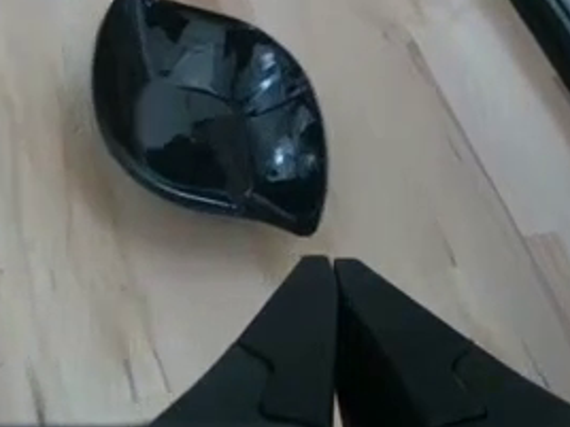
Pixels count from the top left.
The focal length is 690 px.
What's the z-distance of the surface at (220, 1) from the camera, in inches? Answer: about 11.8 inches
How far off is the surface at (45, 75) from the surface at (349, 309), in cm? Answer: about 19.2 centimetres
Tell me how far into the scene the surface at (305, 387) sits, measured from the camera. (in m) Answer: about 0.066 metres
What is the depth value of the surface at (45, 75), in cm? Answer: about 24.3 centimetres
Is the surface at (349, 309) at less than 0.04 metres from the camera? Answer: no
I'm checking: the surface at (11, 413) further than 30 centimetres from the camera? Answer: no
